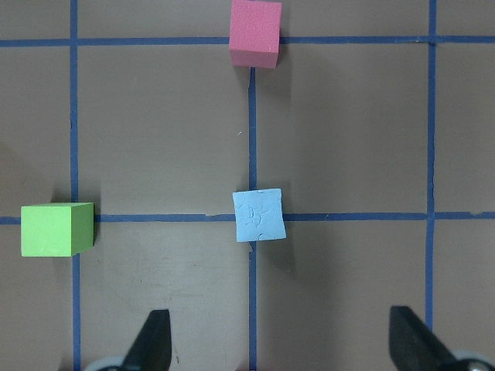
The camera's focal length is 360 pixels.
How far is the pale blue block displaced sideways from the gripper fingers? -> 4 mm left
Say the depth of the pale blue block. -> roughly 427 mm
